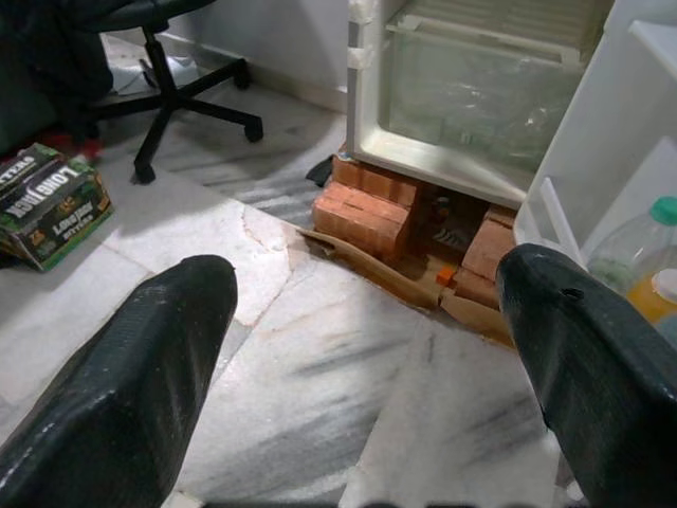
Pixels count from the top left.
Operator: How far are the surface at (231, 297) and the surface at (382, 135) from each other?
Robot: 85.3 cm
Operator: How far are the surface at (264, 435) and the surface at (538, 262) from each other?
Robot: 77.4 cm
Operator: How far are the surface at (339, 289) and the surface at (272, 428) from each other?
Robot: 31.5 cm
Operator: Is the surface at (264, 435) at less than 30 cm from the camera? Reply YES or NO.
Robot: NO
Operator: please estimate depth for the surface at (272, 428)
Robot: 77.6 cm
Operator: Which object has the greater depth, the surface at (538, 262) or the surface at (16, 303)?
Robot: The surface at (16, 303)
